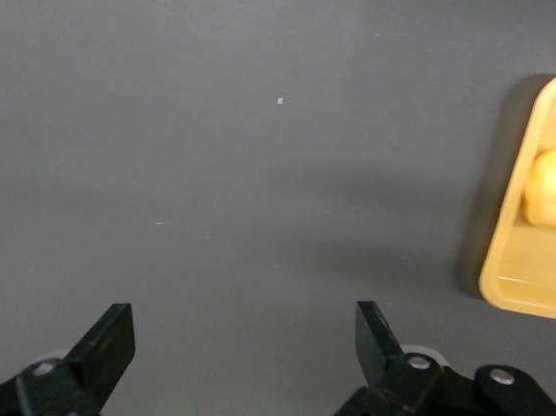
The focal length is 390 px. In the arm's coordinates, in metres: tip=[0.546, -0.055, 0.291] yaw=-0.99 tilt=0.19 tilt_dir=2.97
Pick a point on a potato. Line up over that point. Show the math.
Potato: at (554, 188)
Going straight down, the gripper lands at: (294, 177)
Gap right in the image ≈ 0.259 m
Gap up in the image ≈ 0.001 m
Image right, in the arm's axes = (cos(yaw), sin(yaw)) = (cos(-0.99), sin(-0.99)) = (0.549, -0.836)
Image up, in the arm's axes = (-sin(yaw), cos(yaw)) = (0.836, 0.549)
Move = gap right × image right + gap up × image up = 0.259 × (0.549, -0.836) + 0.001 × (0.836, 0.549) = (0.143, -0.216) m
New position = tip + move = (0.546, -0.055) + (0.143, -0.216) = (0.689, -0.271) m
Length of the move = √(0.143² + (-0.216)²) = 0.259 m
Lined up to begin with (within 0.02 m)? 0.259 ≥ 0.02, so no
